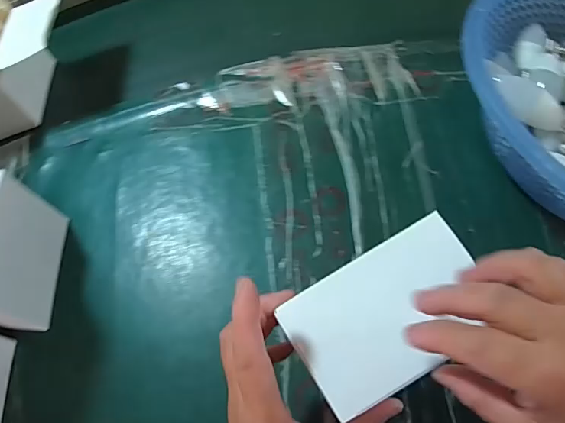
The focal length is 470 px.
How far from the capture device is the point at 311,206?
42.0 centimetres

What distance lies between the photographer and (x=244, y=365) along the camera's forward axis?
0.223 metres

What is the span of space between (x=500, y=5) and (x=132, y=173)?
406 mm

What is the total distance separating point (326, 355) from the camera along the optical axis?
9.89 inches

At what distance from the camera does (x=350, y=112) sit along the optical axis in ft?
1.502

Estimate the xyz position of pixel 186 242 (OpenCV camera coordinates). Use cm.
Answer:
(-8.6, 2.7, 41.7)

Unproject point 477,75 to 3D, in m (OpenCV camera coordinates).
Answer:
(0.151, -0.114, 0.341)

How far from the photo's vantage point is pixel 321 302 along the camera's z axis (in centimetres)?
26.5

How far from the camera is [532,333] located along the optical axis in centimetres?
18.2

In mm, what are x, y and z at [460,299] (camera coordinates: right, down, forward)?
(86, 40, 213)

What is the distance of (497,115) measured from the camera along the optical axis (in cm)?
32.5

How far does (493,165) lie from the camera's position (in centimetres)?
41.8

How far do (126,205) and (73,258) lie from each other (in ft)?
0.250

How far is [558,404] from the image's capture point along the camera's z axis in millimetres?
168

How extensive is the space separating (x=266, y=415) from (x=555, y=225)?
32.4 cm
